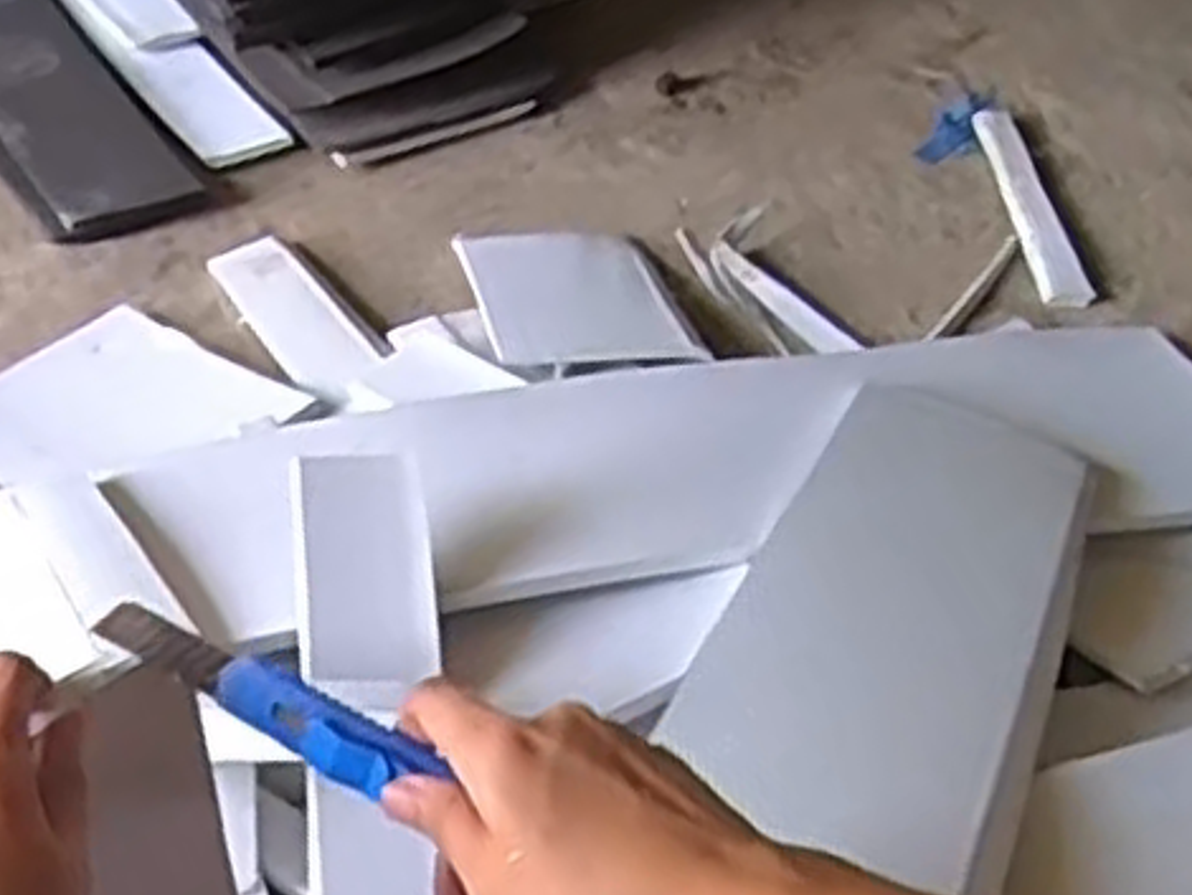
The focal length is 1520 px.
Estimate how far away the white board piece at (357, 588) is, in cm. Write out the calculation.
Edge pixels: (367, 454), (382, 722)
Actual span ≈ 14.2 cm
Span in the image = √((382 − 367)² + (722 − 454)²) = 268 px
Distance = focal length × actual span / span in the image = 1520 × 14.2 / 268 = 80.5 cm
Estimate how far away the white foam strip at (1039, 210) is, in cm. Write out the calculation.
Edge pixels: (981, 110), (1074, 309)
Actual span ≈ 18.9 cm
Span in the image = √((1074 − 981)² + (309 − 110)²) = 220 px
Distance = focal length × actual span / span in the image = 1520 × 18.9 / 220 = 130.6 cm
